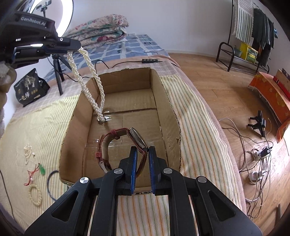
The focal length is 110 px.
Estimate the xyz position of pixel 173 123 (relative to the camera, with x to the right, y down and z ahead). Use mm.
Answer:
(45, 3, 159)

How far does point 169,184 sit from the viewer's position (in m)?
0.065

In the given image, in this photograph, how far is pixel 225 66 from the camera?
1.174 meters

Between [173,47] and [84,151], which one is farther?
[173,47]

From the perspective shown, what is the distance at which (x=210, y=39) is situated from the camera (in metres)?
1.153

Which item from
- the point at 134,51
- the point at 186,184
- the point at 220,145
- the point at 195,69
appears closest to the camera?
the point at 186,184

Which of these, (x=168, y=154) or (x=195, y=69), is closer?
(x=168, y=154)

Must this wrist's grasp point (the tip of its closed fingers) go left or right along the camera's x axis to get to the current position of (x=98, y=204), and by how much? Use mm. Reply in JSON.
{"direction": "left", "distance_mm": 24}

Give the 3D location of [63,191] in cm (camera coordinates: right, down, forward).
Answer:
(-15.3, 13.5, 14.1)

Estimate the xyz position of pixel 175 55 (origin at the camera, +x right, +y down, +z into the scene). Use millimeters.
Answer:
(465, -931, 1336)

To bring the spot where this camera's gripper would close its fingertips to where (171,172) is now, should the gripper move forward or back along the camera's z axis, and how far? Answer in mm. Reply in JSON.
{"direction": "back", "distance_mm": 56}

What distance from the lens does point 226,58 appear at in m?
1.316

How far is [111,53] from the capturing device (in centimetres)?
63.3

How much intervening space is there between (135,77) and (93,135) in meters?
0.172

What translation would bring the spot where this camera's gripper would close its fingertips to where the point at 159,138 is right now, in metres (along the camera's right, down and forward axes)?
(0.029, -0.004, 0.071)

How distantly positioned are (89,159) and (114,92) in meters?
0.186

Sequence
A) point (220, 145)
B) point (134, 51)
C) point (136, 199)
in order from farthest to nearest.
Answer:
point (134, 51)
point (220, 145)
point (136, 199)

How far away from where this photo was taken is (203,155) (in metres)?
0.175

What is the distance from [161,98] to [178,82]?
139mm

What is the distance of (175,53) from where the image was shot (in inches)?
54.77

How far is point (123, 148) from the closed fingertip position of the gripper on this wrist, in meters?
0.072

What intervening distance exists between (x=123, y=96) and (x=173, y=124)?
0.538 feet

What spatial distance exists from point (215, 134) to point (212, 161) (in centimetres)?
6.0

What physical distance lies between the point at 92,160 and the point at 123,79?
0.671 ft

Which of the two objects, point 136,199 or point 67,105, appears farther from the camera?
point 67,105

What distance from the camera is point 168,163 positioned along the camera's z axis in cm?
16.7

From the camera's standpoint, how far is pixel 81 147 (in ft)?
0.593
